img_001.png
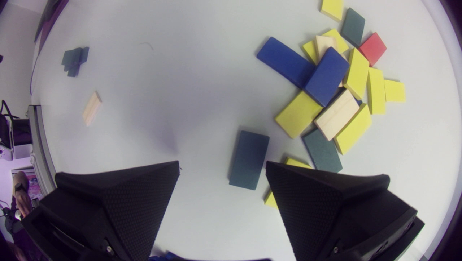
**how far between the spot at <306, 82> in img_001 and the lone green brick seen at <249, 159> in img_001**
6.9cm.

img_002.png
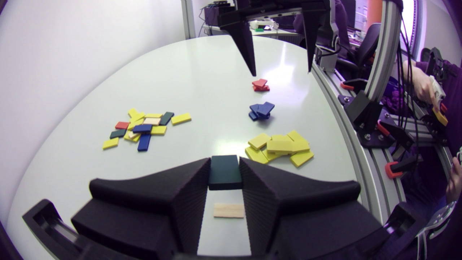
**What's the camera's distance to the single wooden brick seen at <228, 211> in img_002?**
19.1cm.

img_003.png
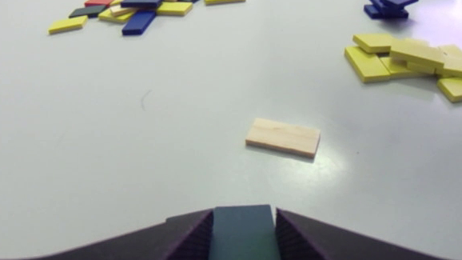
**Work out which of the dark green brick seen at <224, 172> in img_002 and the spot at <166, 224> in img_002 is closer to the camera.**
The spot at <166, 224> in img_002.

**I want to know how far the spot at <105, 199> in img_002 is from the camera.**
4.5cm.

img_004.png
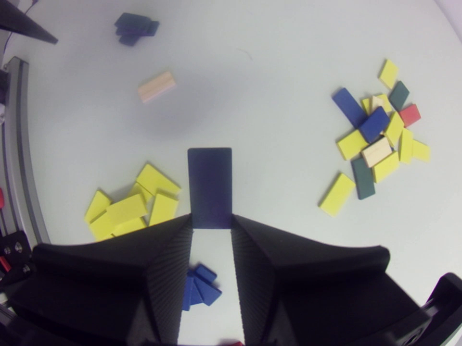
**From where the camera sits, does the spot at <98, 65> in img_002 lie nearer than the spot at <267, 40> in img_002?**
Yes.

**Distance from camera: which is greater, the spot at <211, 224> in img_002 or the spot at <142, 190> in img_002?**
The spot at <211, 224> in img_002.

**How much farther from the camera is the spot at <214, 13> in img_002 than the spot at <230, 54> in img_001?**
117.2cm.

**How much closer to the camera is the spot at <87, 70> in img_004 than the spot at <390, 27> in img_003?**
9.1cm.

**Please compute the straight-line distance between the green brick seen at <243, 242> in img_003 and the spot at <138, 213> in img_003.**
6.6cm.

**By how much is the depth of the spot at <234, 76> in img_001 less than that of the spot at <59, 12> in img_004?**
9.6cm.

